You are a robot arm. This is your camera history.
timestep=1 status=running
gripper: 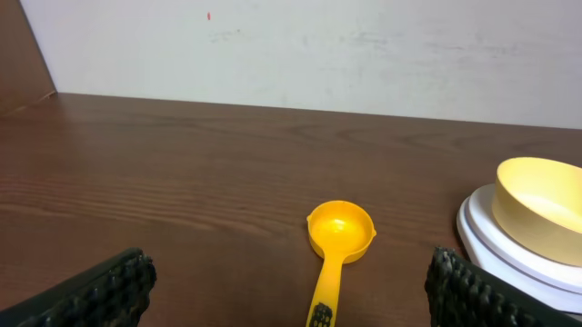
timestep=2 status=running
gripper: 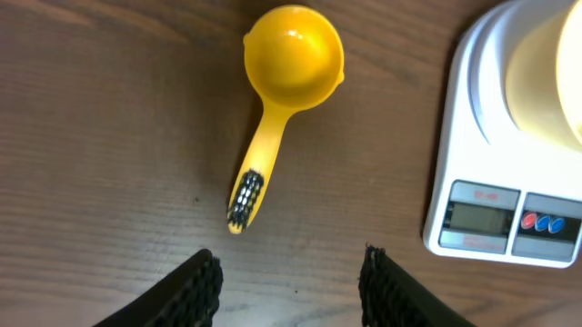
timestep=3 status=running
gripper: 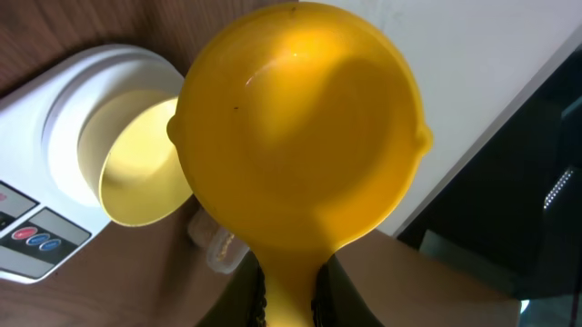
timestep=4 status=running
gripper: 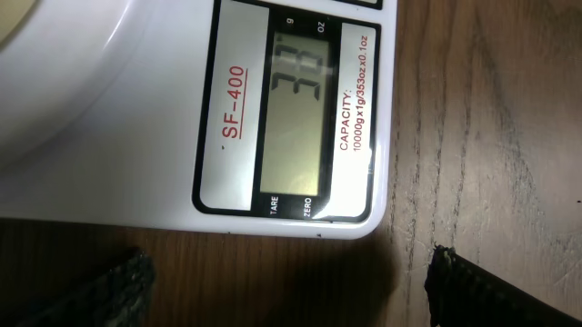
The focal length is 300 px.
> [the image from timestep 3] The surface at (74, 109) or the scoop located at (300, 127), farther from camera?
surface at (74, 109)
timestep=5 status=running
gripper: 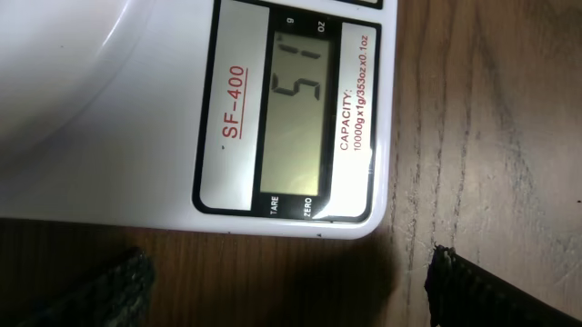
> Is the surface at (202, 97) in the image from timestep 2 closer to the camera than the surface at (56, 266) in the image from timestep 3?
Yes.
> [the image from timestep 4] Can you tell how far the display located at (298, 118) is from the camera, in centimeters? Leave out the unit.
9.6
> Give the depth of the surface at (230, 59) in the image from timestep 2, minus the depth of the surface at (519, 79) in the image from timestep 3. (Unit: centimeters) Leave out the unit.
-18.4
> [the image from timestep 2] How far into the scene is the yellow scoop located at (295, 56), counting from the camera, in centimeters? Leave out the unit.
21.0
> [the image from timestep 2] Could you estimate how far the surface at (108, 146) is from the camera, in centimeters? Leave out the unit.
19.4
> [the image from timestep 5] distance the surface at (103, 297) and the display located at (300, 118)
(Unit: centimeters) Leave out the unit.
7.4
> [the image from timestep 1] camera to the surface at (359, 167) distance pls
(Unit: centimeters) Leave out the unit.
44.0
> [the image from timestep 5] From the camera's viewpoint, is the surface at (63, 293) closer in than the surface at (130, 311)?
Yes.
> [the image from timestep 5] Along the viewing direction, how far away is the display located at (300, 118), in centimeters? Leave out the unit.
9.6
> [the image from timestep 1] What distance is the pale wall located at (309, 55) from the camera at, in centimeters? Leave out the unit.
54.4
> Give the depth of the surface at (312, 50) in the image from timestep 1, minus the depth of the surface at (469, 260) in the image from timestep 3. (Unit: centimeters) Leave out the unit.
-39.1
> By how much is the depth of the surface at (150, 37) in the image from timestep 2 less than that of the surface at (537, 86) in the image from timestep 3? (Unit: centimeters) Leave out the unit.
20.0
